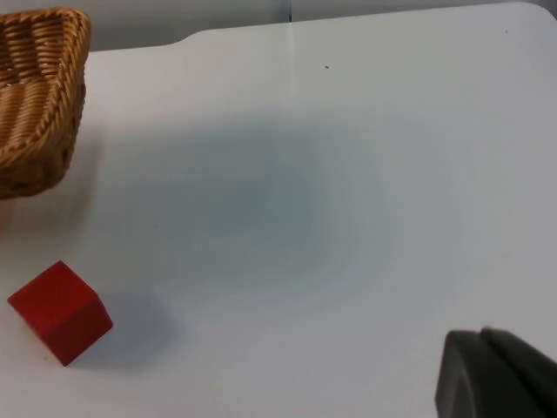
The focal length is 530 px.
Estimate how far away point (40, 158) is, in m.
0.384
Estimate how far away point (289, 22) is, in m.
0.767
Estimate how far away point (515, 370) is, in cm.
9.8
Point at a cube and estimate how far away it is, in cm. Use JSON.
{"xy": [58, 311], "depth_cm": 39.2}
